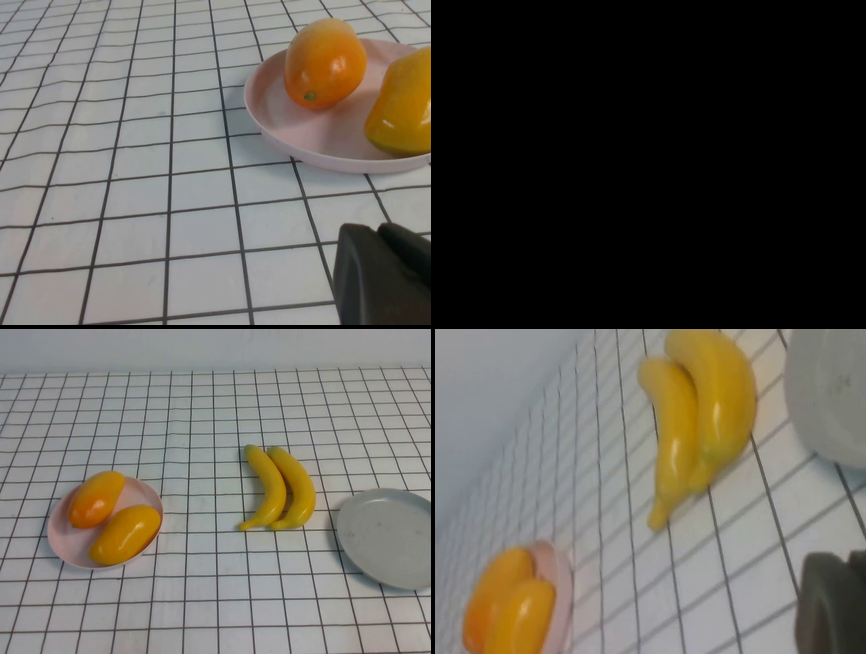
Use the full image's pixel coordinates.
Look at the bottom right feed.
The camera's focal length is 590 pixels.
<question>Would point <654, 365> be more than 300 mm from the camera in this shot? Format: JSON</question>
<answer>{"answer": true}</answer>
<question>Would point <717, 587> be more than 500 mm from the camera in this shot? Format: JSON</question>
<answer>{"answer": false}</answer>
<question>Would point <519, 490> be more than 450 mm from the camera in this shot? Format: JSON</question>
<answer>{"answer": true}</answer>
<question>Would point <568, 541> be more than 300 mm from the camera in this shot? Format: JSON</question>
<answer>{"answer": true}</answer>
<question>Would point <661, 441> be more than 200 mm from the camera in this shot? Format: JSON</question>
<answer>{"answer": true}</answer>
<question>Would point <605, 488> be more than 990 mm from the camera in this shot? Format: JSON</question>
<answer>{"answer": false}</answer>
